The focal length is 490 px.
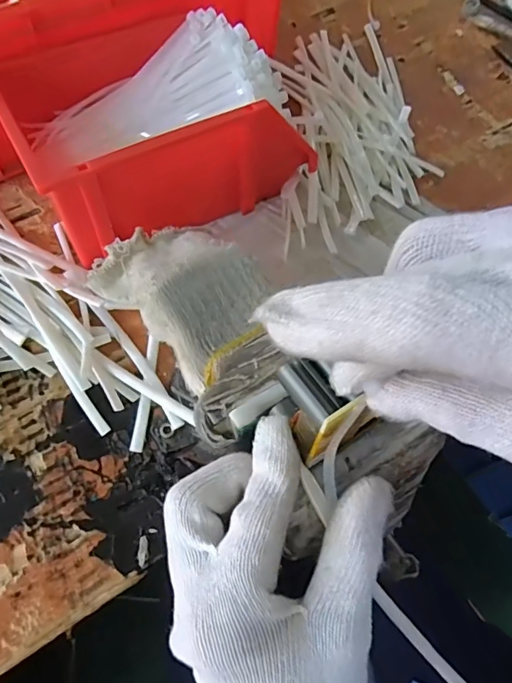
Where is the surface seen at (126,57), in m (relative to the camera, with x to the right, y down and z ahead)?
(-0.119, -0.259, 0.454)

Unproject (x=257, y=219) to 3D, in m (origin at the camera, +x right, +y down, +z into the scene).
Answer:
(0.001, -0.120, 0.487)

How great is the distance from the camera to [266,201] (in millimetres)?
499

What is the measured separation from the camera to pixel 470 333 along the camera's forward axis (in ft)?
0.402

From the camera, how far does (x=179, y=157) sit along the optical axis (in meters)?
0.394

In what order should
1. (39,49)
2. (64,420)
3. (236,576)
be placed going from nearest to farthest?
(236,576)
(64,420)
(39,49)

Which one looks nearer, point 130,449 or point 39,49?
point 130,449

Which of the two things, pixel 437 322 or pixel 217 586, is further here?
pixel 217 586

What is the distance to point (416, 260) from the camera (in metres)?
0.164

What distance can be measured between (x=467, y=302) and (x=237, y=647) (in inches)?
6.38

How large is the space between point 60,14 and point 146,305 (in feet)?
0.915

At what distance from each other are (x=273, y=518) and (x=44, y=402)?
248 mm

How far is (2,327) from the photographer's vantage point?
39.8 cm

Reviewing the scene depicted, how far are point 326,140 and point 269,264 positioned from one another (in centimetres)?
16.9

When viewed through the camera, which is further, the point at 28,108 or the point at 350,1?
the point at 350,1

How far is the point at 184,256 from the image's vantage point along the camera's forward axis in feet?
1.078

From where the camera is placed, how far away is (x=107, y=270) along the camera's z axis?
357 mm

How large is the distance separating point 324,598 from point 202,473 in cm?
7.8

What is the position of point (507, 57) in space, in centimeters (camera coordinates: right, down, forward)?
(32.6, -36.9, 65.7)

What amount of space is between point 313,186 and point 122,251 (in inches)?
8.62

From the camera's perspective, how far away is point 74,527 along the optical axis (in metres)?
0.345

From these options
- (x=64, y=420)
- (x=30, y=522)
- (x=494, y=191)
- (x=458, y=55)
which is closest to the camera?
(x=30, y=522)

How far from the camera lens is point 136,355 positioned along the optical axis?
403 mm
